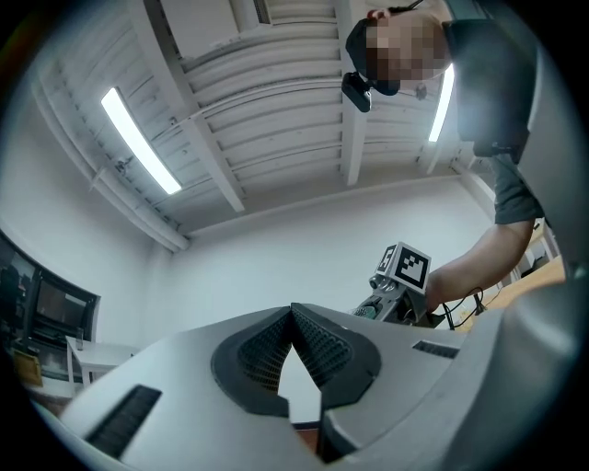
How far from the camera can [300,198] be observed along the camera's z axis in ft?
6.398

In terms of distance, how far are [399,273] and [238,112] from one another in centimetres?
182.1

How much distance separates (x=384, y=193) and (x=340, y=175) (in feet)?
2.474

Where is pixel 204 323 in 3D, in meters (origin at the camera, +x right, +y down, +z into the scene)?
(-1.129, 1.154, 1.379)

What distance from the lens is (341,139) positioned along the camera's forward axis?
1.559m

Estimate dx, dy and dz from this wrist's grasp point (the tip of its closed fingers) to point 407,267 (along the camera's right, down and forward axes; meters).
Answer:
(0.175, 0.003, 0.073)

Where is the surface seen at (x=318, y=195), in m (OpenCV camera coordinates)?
(0.356, -0.531, 1.914)

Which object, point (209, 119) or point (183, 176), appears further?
point (183, 176)

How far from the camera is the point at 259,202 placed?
205.9 centimetres

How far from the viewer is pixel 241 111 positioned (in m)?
1.140

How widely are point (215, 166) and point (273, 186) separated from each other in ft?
3.010

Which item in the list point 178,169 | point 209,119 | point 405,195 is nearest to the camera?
point 209,119

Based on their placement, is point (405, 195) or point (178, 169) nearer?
point (178, 169)

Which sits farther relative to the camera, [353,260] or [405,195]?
[405,195]

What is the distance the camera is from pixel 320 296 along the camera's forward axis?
1.360 meters

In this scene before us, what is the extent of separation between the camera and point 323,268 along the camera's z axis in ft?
4.973

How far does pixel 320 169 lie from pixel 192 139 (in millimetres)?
1667

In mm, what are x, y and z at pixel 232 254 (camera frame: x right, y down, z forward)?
(-865, 308, 1830)

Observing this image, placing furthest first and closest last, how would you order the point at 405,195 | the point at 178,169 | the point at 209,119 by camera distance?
the point at 405,195
the point at 178,169
the point at 209,119

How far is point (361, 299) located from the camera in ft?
4.137

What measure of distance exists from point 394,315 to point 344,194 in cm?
196.0

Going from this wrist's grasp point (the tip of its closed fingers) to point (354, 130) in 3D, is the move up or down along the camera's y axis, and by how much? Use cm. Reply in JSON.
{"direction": "up", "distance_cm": 116.1}

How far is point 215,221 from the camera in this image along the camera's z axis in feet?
6.692

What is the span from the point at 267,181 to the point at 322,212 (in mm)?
935

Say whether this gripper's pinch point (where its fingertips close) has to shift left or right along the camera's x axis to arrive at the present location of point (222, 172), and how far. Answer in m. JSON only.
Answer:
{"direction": "left", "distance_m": 0.832}

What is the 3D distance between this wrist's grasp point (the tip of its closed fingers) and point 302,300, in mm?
1434

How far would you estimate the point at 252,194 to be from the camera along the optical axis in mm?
2106
